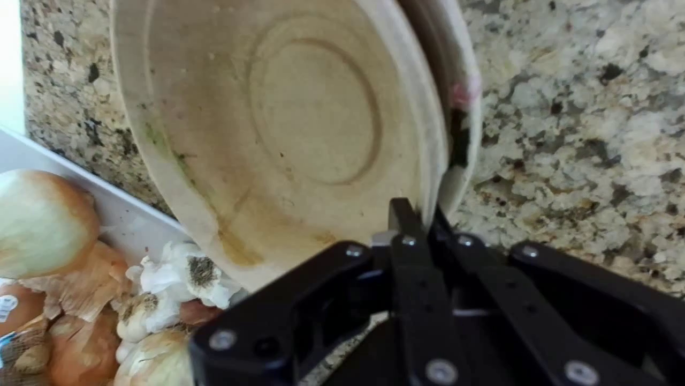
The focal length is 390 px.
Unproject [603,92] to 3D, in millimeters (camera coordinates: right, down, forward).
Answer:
(139, -54, 211)

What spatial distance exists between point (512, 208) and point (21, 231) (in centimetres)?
35.5

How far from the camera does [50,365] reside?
377mm

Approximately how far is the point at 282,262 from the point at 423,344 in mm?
171

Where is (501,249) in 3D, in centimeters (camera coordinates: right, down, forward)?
(10.8, 3.8, 27.0)

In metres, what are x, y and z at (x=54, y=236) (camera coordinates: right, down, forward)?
(-0.228, 0.033, 0.308)

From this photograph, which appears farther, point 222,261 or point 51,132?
point 51,132

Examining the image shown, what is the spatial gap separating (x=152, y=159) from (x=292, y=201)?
0.085 metres

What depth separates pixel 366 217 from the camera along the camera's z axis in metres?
0.228

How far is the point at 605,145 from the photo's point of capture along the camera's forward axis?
22.1 centimetres

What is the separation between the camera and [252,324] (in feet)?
0.294

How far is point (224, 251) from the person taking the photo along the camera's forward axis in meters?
0.239

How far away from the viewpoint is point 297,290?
0.333 ft

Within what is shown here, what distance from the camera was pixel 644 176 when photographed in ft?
0.726

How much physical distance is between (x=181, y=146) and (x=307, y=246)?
97 millimetres

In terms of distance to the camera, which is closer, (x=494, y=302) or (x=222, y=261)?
(x=494, y=302)

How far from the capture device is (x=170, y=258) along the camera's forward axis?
31.9 cm

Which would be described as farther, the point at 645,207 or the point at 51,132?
the point at 51,132

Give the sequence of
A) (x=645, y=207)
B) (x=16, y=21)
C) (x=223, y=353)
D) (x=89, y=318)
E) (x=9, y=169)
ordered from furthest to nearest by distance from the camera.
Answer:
(x=89, y=318), (x=9, y=169), (x=16, y=21), (x=645, y=207), (x=223, y=353)

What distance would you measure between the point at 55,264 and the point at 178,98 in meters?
0.201

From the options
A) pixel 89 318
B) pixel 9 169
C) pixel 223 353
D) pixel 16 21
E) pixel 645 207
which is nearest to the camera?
pixel 223 353

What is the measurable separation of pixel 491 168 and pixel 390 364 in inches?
7.65

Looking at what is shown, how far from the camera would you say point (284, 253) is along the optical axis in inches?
9.50
